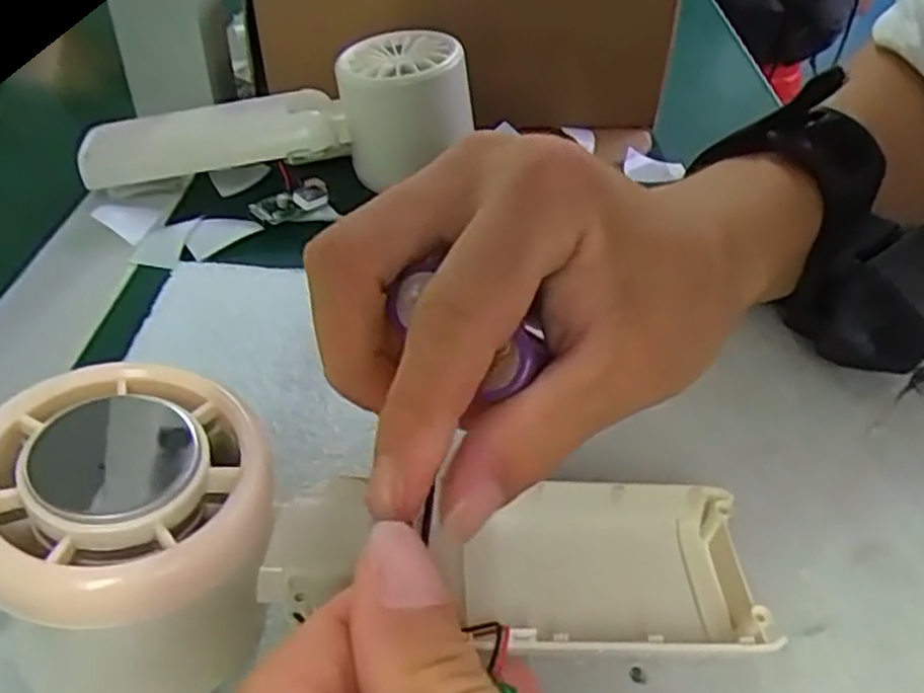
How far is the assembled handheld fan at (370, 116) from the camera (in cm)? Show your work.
Opposite edges: (85, 187), (466, 64)
True size: about 17.7 cm
Apparent size = sqrt((466 - 85)^2 + (187 - 64)^2) = 400 px
Focal length: about 770 px
Distance from the camera = focal length * true size / apparent size = 770 * 17.7 / 400 = 34.1 cm
